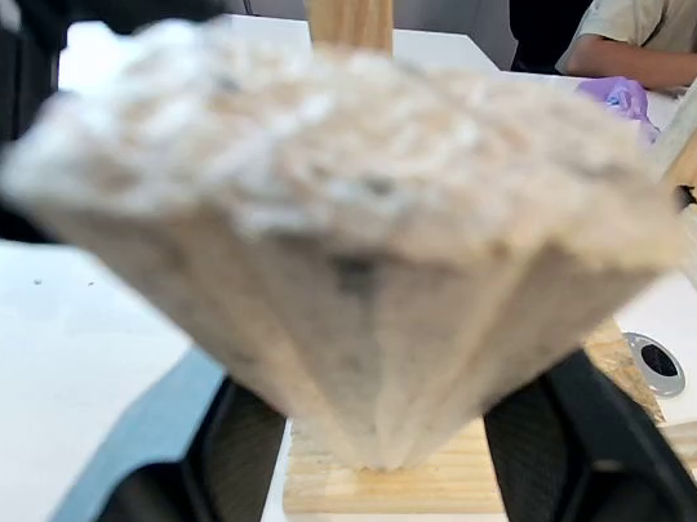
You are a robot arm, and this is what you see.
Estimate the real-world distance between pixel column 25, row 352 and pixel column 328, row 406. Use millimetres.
272mm

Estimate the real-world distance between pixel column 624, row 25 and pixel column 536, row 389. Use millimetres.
985mm

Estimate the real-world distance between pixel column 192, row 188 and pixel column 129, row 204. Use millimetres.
7mm

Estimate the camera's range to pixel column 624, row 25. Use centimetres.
75.9cm

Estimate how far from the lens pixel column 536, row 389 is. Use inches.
2.5in

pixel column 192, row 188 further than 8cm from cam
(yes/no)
no

